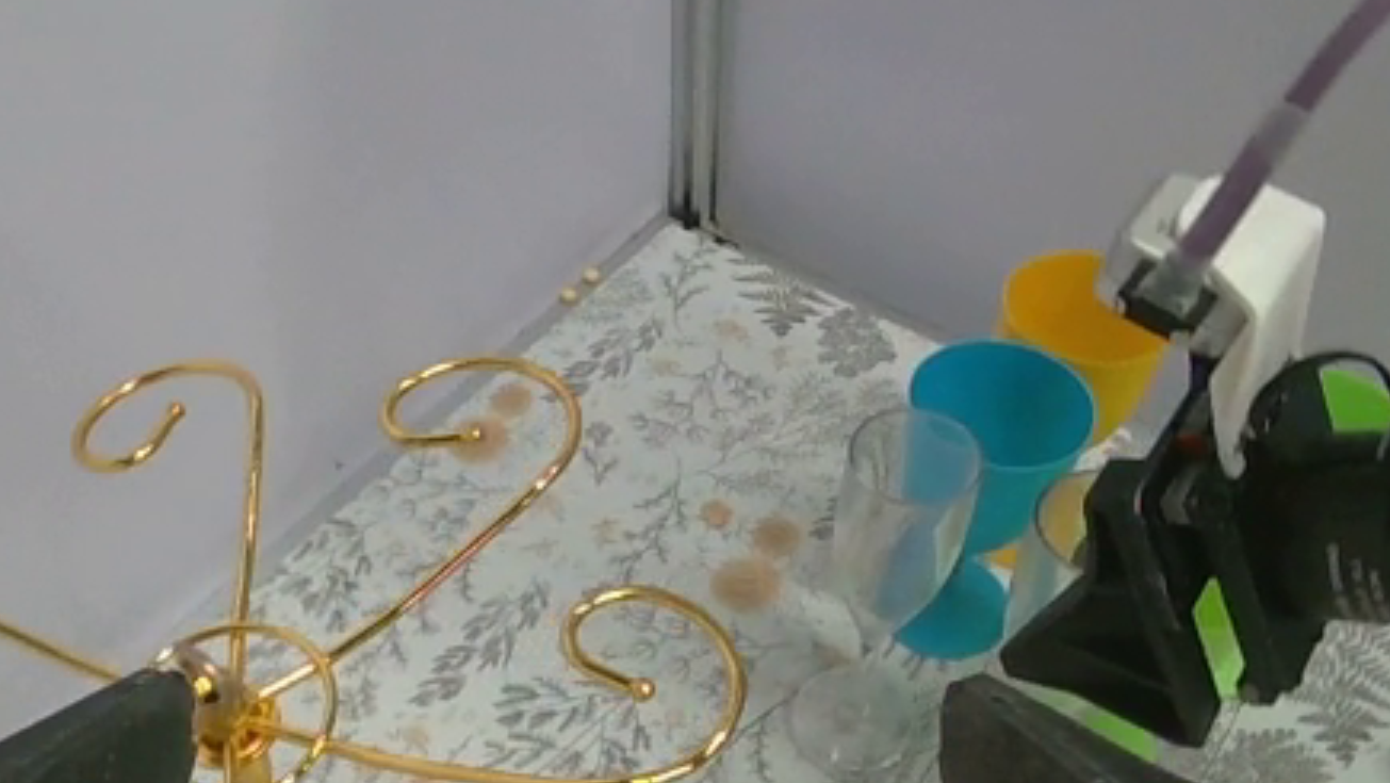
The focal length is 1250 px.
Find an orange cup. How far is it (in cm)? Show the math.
Position in the image: (1052, 308)
Edges: (1022, 264), (1140, 399)
Apparent size = √((1140 - 1022)² + (399 - 264)²) = 179 px
Physical size ≈ 9.0 cm
Distance from the camera = focal length × physical size / apparent size = 1250 × 9.0 / 179 = 62.8 cm
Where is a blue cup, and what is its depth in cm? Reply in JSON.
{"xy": [1017, 397], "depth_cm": 61.3}
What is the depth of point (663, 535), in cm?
74.9
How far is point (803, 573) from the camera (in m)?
0.726
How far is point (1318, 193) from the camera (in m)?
0.669
